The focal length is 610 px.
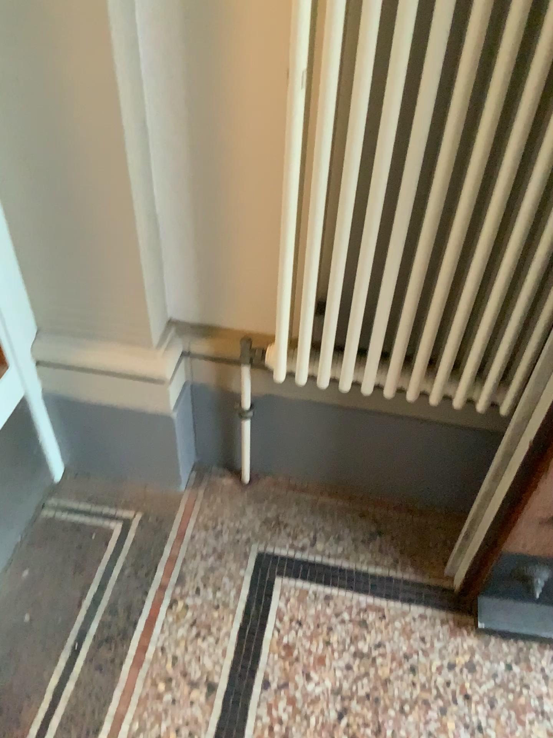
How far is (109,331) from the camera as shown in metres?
1.31

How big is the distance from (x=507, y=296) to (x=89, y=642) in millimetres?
1076

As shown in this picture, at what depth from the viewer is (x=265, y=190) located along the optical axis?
3.71 ft

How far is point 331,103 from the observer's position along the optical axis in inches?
37.2

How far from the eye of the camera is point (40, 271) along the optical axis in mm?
1233

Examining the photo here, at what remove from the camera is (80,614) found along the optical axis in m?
1.32

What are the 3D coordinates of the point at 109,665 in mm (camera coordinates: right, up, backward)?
(-337, -620, -1243)

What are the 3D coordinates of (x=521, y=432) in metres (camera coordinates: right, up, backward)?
(0.41, -0.12, -1.03)

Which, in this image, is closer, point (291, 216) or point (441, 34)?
point (441, 34)

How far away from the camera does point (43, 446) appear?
1421 millimetres

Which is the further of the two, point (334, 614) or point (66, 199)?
point (334, 614)

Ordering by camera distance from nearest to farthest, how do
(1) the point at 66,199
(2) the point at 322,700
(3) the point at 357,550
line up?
(1) the point at 66,199, (2) the point at 322,700, (3) the point at 357,550

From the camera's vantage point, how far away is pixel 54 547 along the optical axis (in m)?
1.43

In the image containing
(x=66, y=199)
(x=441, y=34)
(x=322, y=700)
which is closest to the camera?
(x=441, y=34)

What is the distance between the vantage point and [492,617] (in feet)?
4.33

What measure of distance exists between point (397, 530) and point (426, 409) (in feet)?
1.29

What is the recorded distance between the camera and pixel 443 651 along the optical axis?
1299 mm

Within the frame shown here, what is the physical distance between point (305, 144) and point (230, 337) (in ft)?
1.77

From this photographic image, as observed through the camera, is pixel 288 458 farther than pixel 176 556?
Yes

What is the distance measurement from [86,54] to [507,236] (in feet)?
2.35

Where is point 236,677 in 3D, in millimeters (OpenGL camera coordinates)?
(-80, -643, -1242)

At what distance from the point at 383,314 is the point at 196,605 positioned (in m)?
0.77

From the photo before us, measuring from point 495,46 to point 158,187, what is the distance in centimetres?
63
